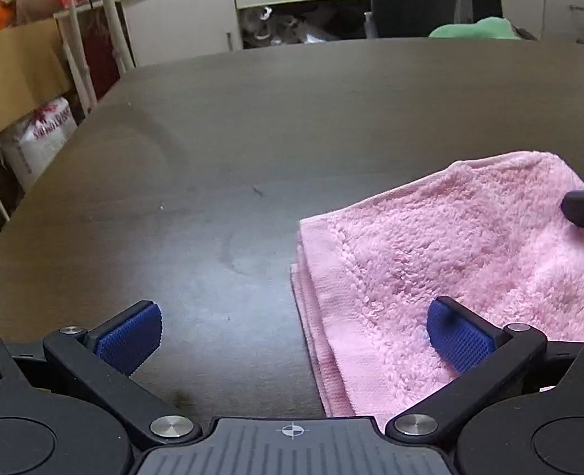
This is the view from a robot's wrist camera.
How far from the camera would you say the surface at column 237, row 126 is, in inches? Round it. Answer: That's 13 in.
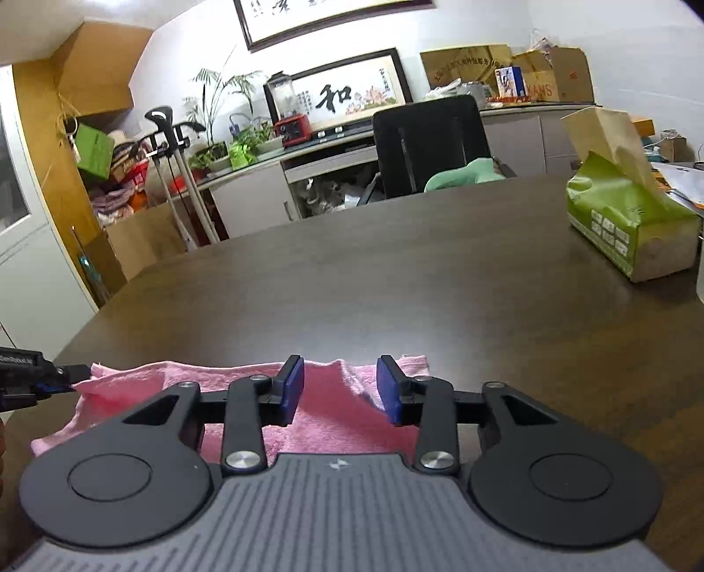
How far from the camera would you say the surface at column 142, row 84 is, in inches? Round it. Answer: That's 69 in.
